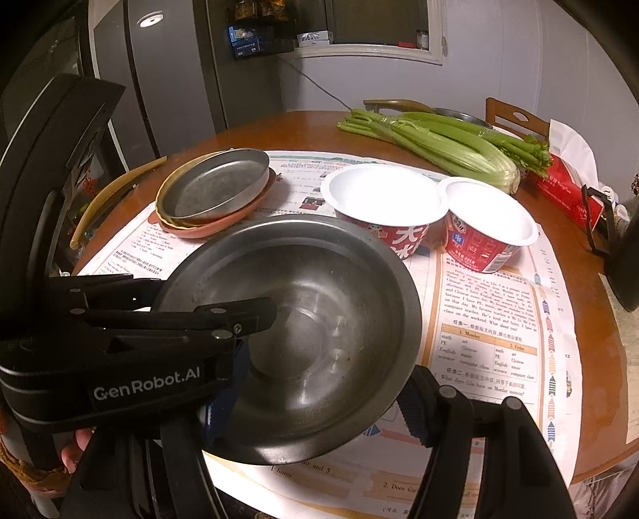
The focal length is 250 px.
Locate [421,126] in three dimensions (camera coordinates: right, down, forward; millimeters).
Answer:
(191, -279, 355)

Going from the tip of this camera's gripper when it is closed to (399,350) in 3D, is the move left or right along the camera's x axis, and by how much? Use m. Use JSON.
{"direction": "right", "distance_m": 0.033}

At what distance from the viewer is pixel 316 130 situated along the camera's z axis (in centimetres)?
49.5

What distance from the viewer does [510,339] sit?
143 millimetres

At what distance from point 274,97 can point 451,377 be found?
1.522 meters

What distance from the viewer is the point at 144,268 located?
0.736 feet

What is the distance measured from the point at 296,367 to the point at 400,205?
0.533 feet

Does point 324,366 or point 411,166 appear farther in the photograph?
point 411,166

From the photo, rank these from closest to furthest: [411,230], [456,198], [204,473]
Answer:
[204,473] → [411,230] → [456,198]

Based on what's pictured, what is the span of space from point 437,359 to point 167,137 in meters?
1.347

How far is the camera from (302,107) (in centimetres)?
123.5

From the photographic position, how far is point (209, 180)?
283 millimetres

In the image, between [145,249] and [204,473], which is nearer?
[204,473]

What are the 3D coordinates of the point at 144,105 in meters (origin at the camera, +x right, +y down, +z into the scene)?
(-0.863, -0.870, 0.763)

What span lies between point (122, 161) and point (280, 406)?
184.0 cm

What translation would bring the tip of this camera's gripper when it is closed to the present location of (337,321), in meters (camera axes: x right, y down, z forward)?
(0.011, -0.011, 0.017)

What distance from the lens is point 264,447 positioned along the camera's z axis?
0.071 metres

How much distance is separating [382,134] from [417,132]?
89 mm

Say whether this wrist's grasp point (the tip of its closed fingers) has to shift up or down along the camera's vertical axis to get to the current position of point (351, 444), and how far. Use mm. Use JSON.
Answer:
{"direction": "down", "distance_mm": 59}

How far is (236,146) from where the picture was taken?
0.463 m

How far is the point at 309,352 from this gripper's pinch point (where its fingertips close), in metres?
0.014

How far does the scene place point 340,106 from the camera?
1179 millimetres

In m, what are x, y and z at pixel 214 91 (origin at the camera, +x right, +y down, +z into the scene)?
(-0.418, -0.770, 0.719)

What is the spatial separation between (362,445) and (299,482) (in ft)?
0.140

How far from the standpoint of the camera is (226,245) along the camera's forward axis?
14.3 cm

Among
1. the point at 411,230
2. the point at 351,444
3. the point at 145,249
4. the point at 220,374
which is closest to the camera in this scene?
the point at 220,374

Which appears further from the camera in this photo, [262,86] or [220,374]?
[262,86]
